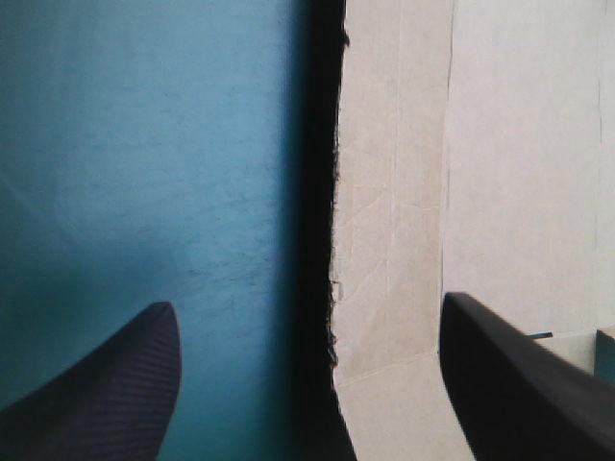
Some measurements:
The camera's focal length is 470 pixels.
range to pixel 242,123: 202 mm.
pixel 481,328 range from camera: 96 mm.
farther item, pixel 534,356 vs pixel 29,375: Pixel 29,375.
